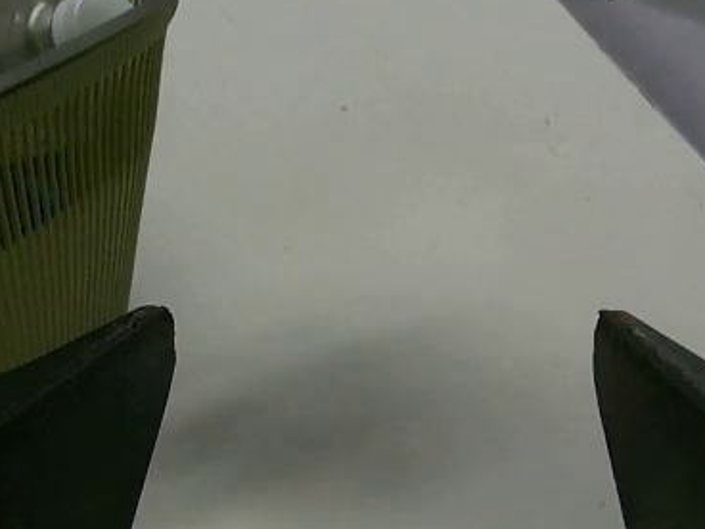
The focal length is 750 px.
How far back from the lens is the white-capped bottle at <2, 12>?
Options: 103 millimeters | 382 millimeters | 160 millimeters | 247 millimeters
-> 382 millimeters
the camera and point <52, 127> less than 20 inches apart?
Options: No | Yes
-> Yes
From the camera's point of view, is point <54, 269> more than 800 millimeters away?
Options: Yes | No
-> No
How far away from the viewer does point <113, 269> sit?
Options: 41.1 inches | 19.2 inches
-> 19.2 inches
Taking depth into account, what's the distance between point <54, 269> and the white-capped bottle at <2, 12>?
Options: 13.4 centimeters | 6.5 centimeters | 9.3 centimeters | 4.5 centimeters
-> 13.4 centimeters
